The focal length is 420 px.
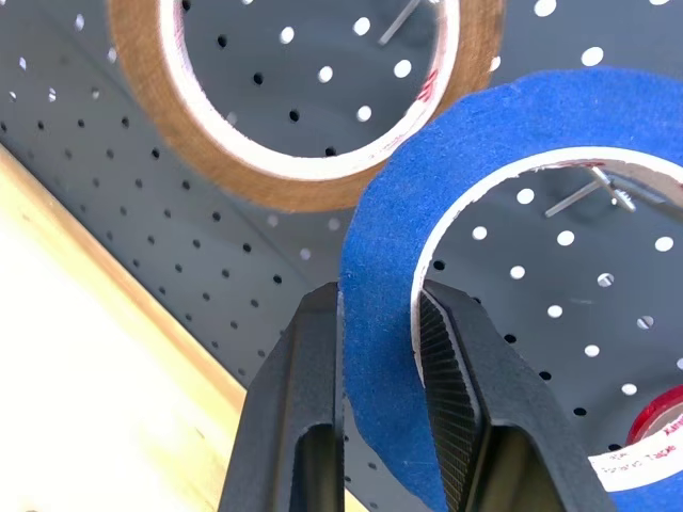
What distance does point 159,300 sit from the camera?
0.280m

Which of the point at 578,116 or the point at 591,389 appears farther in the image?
the point at 591,389

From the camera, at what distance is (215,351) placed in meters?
0.280

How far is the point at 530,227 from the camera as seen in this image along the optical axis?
0.545 ft

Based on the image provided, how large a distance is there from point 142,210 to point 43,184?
8.5 centimetres

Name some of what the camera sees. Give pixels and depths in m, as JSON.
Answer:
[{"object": "metal hook", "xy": [573, 198], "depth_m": 0.156}]

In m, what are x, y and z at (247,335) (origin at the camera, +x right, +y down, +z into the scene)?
(-0.055, 0.050, 0.264)

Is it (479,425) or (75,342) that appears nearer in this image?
(479,425)

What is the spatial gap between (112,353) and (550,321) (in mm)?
230

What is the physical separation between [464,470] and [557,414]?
1.7cm

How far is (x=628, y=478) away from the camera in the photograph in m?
0.096

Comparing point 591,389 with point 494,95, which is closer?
point 494,95

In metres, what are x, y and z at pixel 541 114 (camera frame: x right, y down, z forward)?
(0.045, -0.031, 0.092)

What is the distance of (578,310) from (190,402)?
214 mm

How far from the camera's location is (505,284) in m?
0.179

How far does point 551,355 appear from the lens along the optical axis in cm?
18.5

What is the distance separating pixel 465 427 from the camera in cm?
6.4

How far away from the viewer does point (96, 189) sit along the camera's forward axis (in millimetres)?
262
